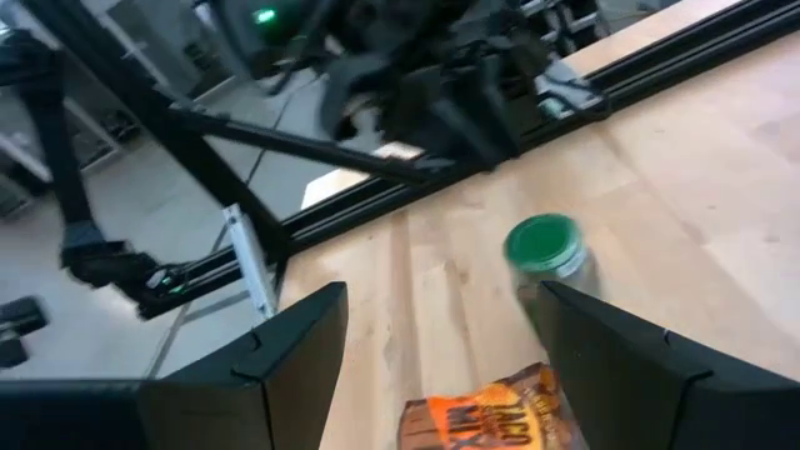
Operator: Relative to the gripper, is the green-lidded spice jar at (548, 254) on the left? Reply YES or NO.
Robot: NO.
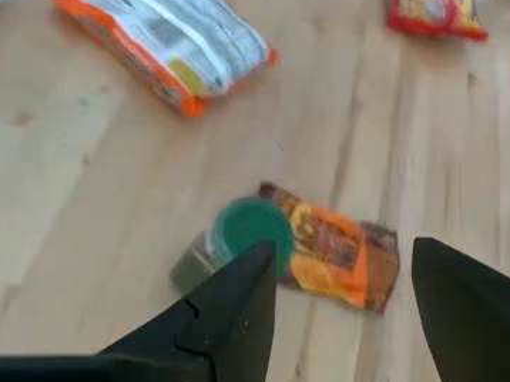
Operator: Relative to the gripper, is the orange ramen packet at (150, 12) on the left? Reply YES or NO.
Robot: YES.
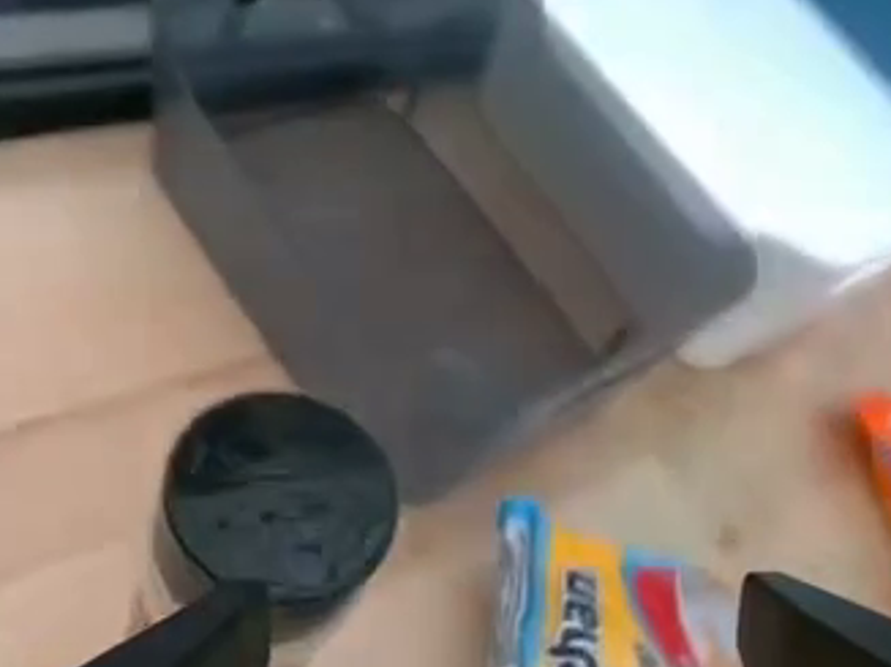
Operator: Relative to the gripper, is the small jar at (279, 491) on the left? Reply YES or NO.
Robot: YES.
